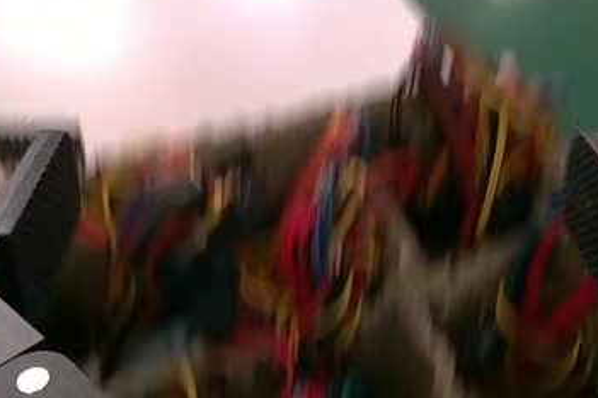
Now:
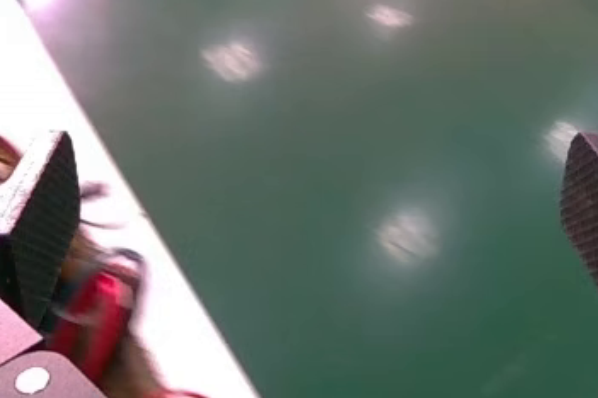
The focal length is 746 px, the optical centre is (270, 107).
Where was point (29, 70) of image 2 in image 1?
out of view
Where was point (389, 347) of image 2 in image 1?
out of view
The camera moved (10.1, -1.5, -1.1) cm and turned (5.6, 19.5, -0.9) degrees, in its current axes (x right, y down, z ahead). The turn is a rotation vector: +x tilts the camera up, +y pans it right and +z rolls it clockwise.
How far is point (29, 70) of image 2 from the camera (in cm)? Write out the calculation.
Match in image 1: out of view, so can't triangulate
Estimated depth ≈ 85.8 cm
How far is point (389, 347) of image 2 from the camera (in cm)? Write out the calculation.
Match in image 1: out of view, so can't triangulate
Estimated depth ≈ 129.0 cm
